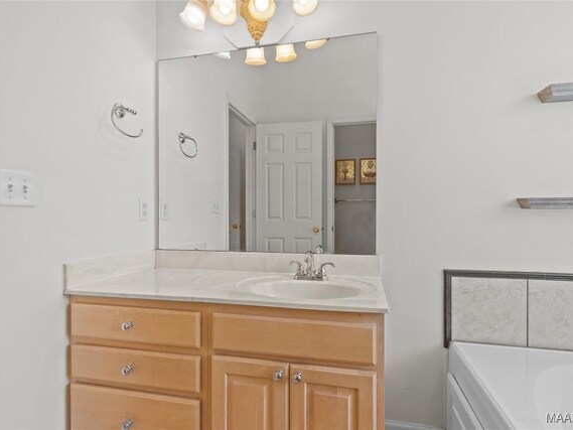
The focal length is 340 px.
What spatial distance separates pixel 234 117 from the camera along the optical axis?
6.01ft

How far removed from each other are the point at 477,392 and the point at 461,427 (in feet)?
0.79

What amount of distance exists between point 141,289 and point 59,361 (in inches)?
15.7

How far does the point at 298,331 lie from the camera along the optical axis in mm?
1133

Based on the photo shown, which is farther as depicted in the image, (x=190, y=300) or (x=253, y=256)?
(x=253, y=256)

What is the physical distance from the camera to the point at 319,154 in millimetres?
1728

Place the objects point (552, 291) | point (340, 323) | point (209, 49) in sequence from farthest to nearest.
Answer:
1. point (209, 49)
2. point (552, 291)
3. point (340, 323)

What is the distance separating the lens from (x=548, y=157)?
1.47m

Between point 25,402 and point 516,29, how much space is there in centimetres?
240

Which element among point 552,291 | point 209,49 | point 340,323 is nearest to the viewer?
point 340,323

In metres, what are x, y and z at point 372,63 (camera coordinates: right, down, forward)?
(0.41, -0.72, 1.65)

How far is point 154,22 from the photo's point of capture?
191cm

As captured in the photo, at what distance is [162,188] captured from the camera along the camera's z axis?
6.24 feet

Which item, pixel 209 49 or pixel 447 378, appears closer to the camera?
pixel 447 378

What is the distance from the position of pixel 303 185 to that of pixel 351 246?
39 cm

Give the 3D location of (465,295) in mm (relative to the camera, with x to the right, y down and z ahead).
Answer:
(807, 363, 1544)

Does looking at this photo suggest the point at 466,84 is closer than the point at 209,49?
Yes

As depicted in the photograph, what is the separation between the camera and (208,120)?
1.88 meters

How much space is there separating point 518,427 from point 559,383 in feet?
1.63

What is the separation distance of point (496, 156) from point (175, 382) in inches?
63.0

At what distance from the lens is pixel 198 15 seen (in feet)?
5.81

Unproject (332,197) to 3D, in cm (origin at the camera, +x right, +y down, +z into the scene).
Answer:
(23, -8, 171)

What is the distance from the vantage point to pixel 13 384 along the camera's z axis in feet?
3.70
